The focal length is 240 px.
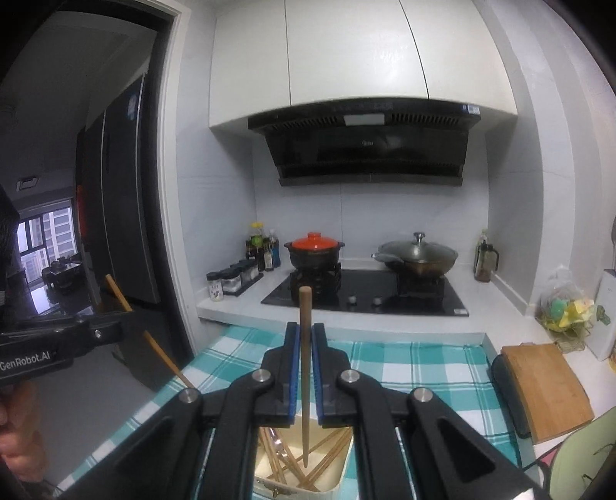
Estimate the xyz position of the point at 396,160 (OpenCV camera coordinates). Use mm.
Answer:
(389, -445, 873)

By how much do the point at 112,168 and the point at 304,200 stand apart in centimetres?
99.9

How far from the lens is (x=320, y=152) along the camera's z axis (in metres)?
0.931

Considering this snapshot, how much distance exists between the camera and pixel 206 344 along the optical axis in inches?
35.28

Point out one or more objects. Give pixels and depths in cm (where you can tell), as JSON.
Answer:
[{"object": "dark fridge", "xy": [111, 215], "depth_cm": 84.6}, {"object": "wooden cutting board", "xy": [544, 385]}, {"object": "open holder", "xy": [330, 481]}]

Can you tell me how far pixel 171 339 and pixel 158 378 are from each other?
521 mm

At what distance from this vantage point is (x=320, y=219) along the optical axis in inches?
46.95

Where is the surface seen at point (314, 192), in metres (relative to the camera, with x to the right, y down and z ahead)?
(0.055, -0.373, 1.160)

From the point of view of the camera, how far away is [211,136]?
858 millimetres

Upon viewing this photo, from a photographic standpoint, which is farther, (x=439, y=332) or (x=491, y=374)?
(x=439, y=332)

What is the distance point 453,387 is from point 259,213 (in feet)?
3.938

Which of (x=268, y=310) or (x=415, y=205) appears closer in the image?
(x=268, y=310)

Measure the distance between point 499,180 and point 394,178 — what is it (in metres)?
0.517

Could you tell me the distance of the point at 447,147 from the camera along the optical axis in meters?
0.748

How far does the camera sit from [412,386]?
473mm

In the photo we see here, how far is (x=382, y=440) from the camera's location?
0.162 ft

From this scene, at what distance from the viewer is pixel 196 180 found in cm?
81.0

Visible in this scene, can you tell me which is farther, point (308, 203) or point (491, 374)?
point (308, 203)
